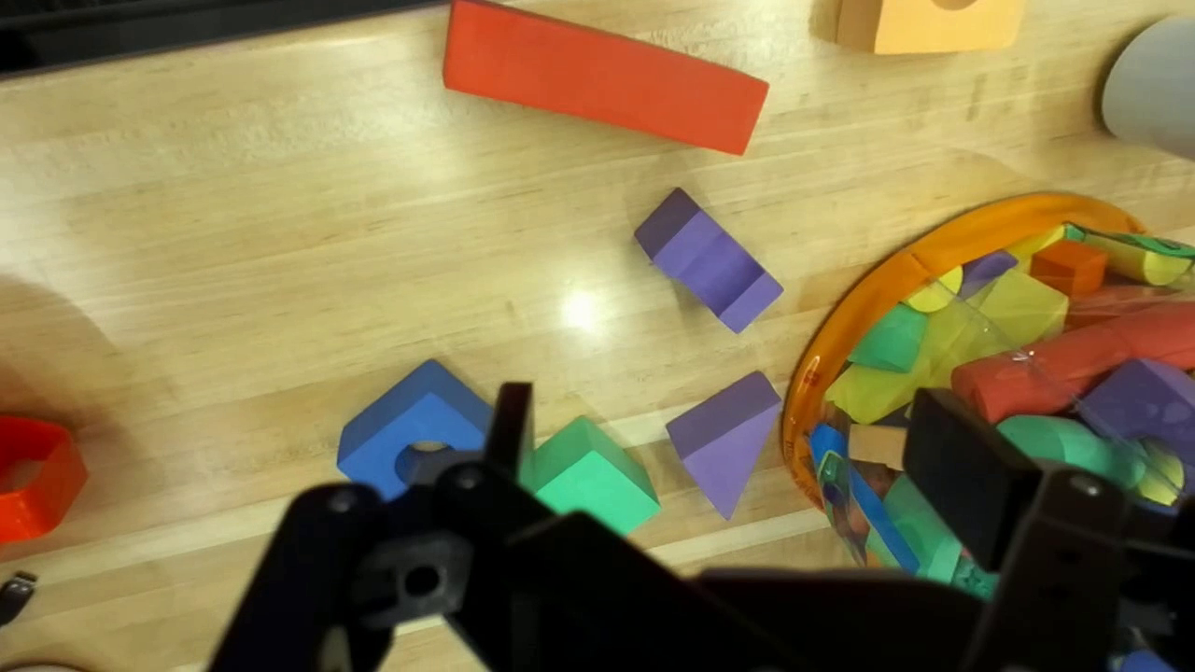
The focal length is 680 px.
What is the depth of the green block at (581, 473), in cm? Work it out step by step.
Actual span ≈ 8.3 cm
Edges: (547, 440), (637, 527)
Span in the image = √((637 - 547)² + (527 - 440)²) = 125 px
Depth = focal length × actual span / span in the image = 680 × 8.3 / 125 = 45.2 cm
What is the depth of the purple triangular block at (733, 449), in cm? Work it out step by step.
Actual span ≈ 6.2 cm
Edges: (690, 475), (772, 426)
Span in the image = √((772 - 690)² + (475 - 426)²) = 96 px
Depth = focal length × actual span / span in the image = 680 × 6.2 / 96 = 43.9 cm
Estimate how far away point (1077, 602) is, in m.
0.082
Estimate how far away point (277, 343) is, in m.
0.381
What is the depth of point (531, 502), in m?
0.108
